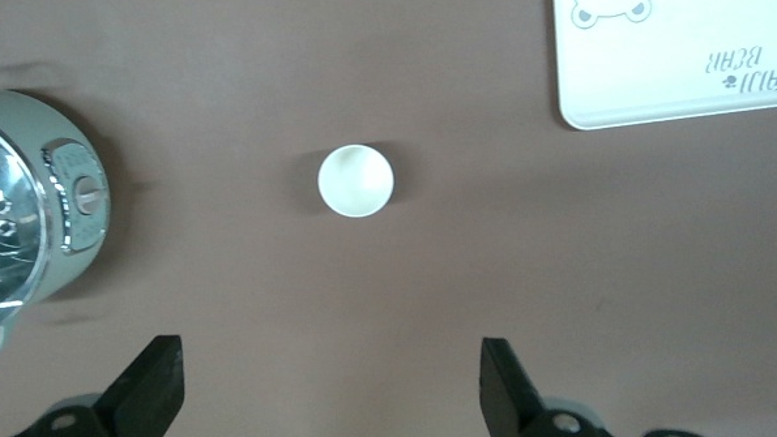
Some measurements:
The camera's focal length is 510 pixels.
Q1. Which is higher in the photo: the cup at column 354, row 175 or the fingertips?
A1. The cup at column 354, row 175

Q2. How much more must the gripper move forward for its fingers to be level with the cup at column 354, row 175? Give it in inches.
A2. 16.0

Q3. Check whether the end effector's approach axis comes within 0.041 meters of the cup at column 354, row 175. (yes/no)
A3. Yes

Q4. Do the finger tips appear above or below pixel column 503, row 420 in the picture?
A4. Above

